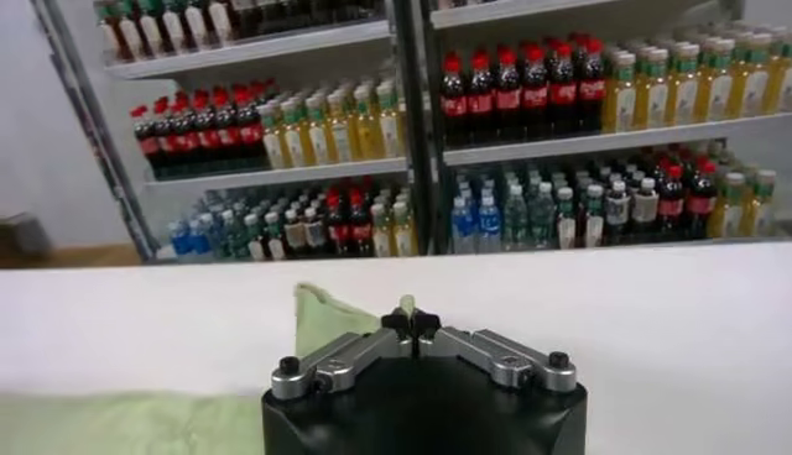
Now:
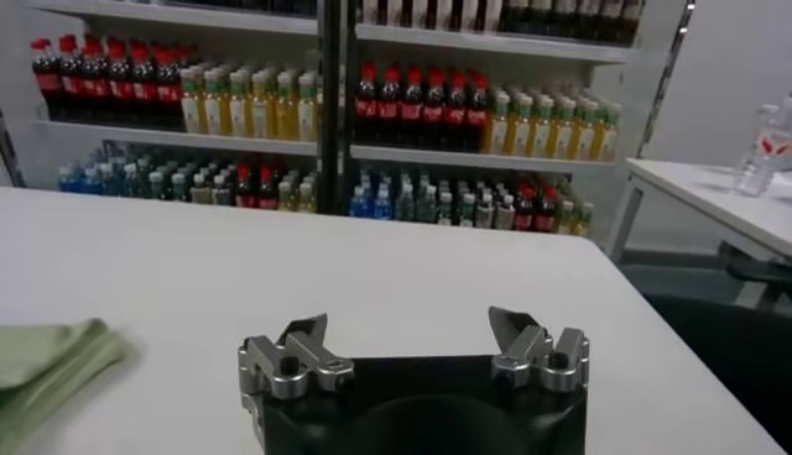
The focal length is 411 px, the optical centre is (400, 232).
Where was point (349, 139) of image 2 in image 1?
[441, 145]
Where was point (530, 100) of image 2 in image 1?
[664, 53]
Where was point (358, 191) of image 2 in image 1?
[458, 202]
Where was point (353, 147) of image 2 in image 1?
[446, 154]
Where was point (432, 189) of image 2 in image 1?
[546, 187]
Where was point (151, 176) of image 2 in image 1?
[247, 219]
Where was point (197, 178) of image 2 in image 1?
[289, 214]
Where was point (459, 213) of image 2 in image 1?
[584, 209]
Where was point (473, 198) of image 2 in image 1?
[600, 189]
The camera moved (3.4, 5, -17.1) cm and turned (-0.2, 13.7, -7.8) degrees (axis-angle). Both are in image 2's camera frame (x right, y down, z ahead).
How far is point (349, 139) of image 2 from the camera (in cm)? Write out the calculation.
In image 1: (441, 145)
Lens distortion: small
With the camera's turn undone = (441, 145) rotated by (0.2, -13.7, 7.8) degrees = (354, 143)
Parallax in x = 354 - 349 = 5 px, too small to triangulate
Depth by eye ≈ 131.9 cm
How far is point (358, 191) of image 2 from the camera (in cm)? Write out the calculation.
In image 1: (458, 202)
Lens distortion: small
With the camera's turn undone = (458, 202) rotated by (0.2, -13.7, 7.8) degrees = (363, 202)
Parallax in y = 202 - 191 = 11 px
Pixels from centre = 202 - 232 = -30 px
Depth = (focal length × move down - pixels from centre × move ahead) / parallax = (411 × 5 - (-30) × (-17.1)) / 11 = (2055 - 513) / 11 = 1542 / 11 = 140.2 cm
